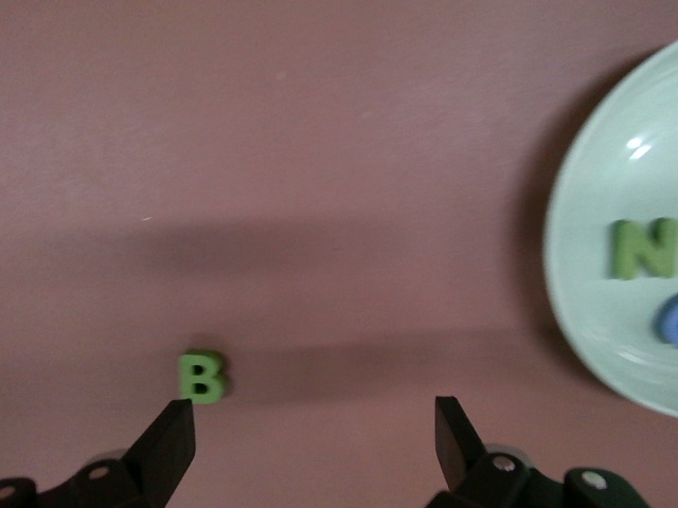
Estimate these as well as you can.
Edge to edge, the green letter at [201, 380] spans 2.4cm.
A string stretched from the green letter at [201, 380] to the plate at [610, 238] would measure 24.1cm.
